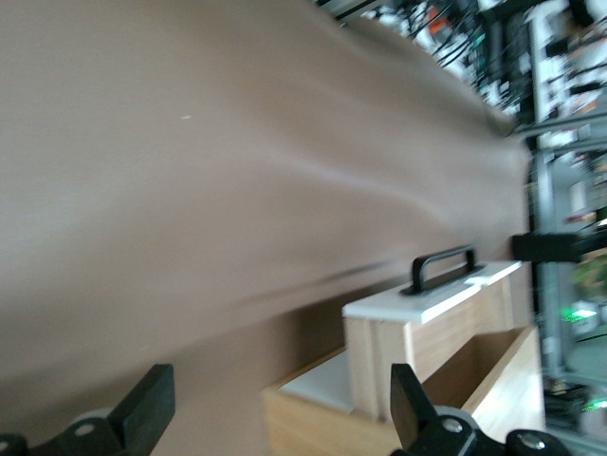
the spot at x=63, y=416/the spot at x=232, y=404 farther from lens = spot at x=232, y=404
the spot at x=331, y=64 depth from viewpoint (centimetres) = 51.5
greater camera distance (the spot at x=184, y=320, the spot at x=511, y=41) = spot at x=511, y=41
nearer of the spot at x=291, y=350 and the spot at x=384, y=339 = spot at x=384, y=339
